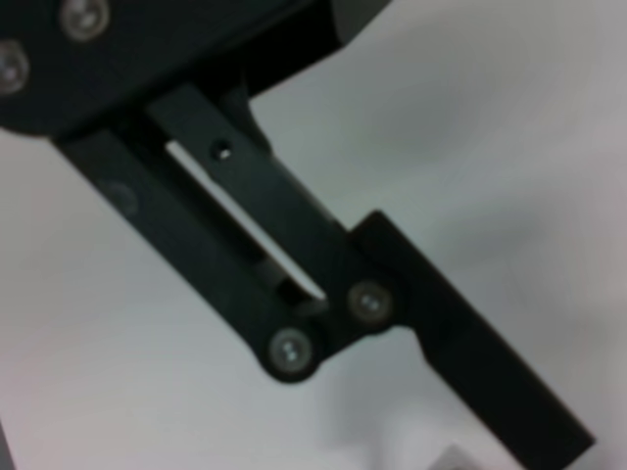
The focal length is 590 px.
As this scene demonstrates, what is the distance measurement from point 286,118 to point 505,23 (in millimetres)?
78

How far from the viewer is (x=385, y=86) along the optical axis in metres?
0.202

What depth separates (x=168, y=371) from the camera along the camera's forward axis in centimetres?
21.4

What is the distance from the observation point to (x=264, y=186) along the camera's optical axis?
9.2cm

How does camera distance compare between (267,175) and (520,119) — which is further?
(520,119)

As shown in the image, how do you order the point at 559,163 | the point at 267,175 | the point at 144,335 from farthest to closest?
1. the point at 144,335
2. the point at 559,163
3. the point at 267,175

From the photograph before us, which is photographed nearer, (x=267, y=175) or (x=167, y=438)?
(x=267, y=175)

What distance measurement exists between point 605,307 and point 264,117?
12.9 centimetres

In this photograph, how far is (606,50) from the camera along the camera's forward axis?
18.8 centimetres

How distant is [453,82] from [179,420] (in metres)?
0.151

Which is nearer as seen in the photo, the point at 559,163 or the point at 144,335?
the point at 559,163

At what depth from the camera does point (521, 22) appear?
193mm

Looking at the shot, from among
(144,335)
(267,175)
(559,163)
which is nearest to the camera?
(267,175)

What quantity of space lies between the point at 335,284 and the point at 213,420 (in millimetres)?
135

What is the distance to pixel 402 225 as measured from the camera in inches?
7.83

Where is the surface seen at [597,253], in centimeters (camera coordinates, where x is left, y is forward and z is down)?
(-8.6, 18.6, 0.5)

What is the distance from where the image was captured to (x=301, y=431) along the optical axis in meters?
0.203

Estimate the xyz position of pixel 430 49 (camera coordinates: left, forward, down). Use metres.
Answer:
(-0.037, 0.199, -0.063)

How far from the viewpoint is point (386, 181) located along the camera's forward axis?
7.90 inches

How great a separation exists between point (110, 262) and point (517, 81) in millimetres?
156

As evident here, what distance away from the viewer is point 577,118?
18.9cm

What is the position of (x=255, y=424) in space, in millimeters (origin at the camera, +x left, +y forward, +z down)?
(22, 207, 65)
